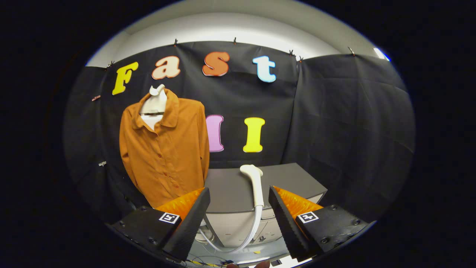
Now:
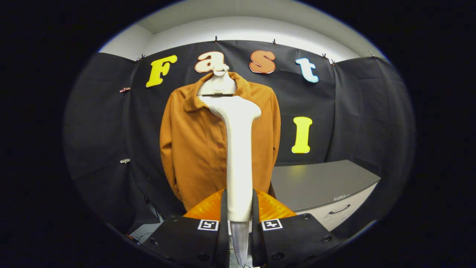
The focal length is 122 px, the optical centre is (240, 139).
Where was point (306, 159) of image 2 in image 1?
[259, 157]
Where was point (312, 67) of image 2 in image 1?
[271, 66]
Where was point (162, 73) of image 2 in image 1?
[125, 81]
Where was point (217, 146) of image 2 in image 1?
[158, 156]
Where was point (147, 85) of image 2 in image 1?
[113, 92]
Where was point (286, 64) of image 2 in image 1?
[241, 64]
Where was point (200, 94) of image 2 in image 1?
[142, 113]
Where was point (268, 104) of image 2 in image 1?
[194, 119]
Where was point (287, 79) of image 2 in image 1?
[241, 80]
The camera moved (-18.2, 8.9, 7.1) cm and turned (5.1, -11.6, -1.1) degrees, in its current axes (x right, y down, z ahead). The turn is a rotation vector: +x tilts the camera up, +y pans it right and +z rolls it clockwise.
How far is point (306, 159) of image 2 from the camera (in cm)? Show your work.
Same point in image 1: (259, 157)
Lens distortion: too large to triangulate
Estimated depth ≈ 90.7 cm
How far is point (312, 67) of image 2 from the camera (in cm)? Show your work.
Same point in image 1: (271, 66)
Lens distortion: too large to triangulate
Estimated depth ≈ 73.8 cm
